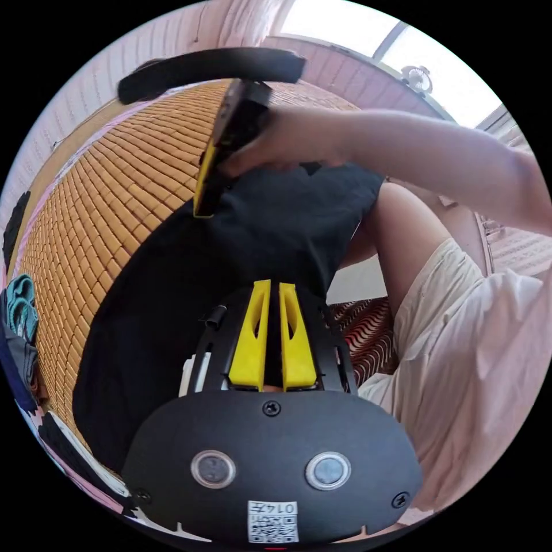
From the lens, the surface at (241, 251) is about 9 inches away.
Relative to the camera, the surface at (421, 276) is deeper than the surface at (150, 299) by 3 inches.
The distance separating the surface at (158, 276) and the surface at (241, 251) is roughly 5 inches.
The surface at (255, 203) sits 10 inches from the camera.
